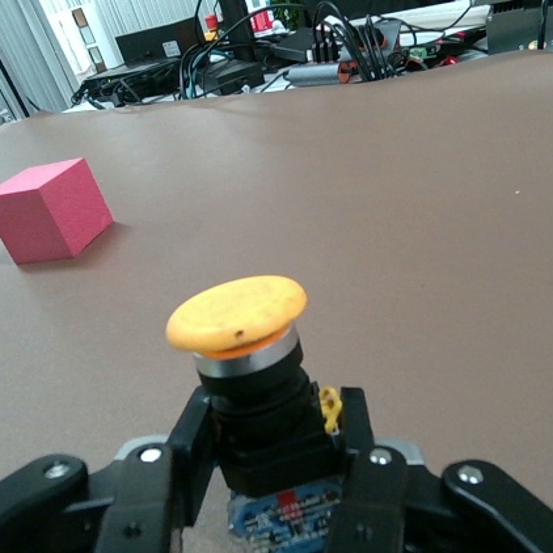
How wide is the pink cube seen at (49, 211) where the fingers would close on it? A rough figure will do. about 8 centimeters
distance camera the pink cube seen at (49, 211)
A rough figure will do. about 37 centimeters
